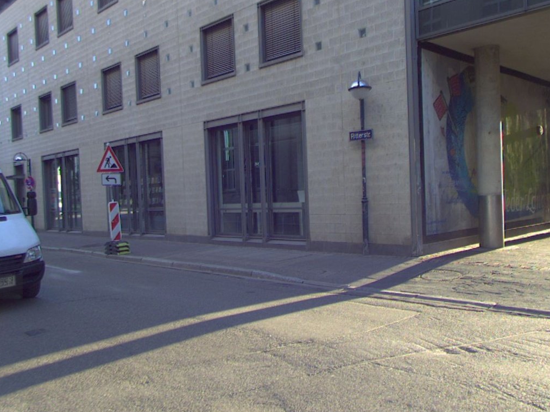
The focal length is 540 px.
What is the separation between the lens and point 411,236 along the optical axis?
11.0 m

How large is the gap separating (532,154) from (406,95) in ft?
20.2

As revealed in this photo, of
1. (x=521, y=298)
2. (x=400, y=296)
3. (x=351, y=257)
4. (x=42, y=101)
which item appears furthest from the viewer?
(x=42, y=101)

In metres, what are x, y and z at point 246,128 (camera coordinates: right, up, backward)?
(-0.76, 2.01, -14.48)

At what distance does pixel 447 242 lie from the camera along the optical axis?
11622 millimetres

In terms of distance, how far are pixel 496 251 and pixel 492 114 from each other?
2927 millimetres

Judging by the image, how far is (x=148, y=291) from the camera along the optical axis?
875 centimetres

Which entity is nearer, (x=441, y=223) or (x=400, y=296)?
(x=400, y=296)

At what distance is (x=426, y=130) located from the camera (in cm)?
1101

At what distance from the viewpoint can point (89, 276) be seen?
10587 millimetres

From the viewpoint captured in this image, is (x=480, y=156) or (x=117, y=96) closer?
(x=480, y=156)

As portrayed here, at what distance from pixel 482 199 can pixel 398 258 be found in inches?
113

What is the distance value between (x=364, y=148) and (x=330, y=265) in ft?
8.66

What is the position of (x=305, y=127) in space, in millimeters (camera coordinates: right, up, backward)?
(708, 1782, -12825)

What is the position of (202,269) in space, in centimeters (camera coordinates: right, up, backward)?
(-158, -133, -1156)

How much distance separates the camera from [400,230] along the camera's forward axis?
36.5 feet

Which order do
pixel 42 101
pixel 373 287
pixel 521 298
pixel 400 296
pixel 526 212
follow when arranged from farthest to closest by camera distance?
pixel 42 101, pixel 526 212, pixel 373 287, pixel 400 296, pixel 521 298

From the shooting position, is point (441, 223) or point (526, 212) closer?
point (441, 223)

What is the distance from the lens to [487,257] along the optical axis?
10.2m

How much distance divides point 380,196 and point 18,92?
20864mm

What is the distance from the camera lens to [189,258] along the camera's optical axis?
1249cm

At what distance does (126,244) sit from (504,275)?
11.4 metres

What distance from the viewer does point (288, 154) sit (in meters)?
22.4
